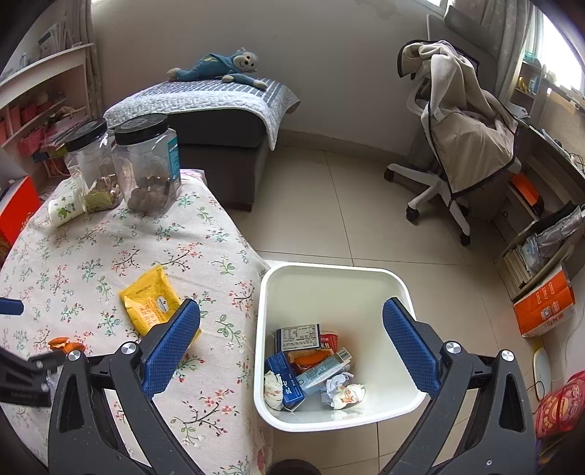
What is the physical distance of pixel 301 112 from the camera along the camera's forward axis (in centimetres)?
105.5

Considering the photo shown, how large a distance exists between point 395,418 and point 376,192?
0.919 meters

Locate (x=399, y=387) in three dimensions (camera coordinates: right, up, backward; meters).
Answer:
(0.161, -0.225, -0.259)

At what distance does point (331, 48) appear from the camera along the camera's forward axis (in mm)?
783

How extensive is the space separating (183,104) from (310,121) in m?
0.780

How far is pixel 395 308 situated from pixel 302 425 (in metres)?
0.185

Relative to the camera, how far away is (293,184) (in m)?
0.929

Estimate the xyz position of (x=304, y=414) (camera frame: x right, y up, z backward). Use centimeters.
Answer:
(2.3, -33.4, -33.3)

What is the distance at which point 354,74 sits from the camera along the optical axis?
0.884 meters

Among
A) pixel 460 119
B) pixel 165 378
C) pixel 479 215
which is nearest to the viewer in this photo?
pixel 165 378

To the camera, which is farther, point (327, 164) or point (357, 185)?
point (327, 164)

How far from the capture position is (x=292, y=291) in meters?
0.355

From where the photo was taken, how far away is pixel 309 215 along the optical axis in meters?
0.812

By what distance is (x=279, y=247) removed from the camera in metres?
0.692

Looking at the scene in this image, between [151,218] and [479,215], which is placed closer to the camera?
[151,218]

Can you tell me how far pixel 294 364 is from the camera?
0.411m

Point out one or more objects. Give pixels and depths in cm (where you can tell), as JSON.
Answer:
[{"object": "stuffed monkey", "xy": [219, 67], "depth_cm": 64.4}, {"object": "office chair", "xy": [440, 186], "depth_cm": 92.3}, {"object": "orange bag", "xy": [544, 303]}, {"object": "white bin", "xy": [402, 285], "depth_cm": 32.1}]

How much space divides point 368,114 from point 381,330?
44.30 inches
